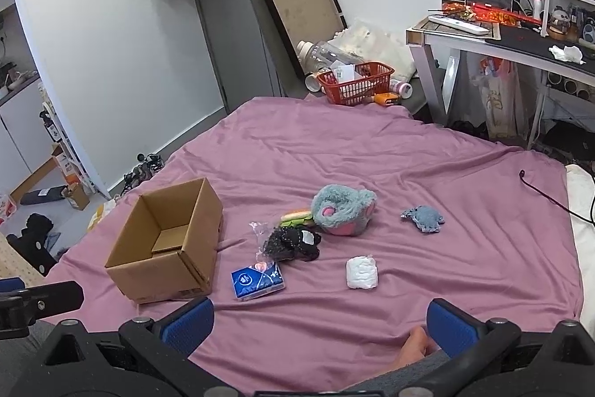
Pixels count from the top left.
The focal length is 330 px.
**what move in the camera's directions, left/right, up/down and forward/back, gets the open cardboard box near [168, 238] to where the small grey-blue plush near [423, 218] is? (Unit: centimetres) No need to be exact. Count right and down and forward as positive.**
+46, -4, -10

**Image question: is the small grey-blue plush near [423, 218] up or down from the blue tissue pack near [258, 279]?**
up

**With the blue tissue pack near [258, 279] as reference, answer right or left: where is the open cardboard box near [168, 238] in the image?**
left

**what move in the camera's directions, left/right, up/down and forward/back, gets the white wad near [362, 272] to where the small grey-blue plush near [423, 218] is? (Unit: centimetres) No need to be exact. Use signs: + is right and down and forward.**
+10, -7, +5

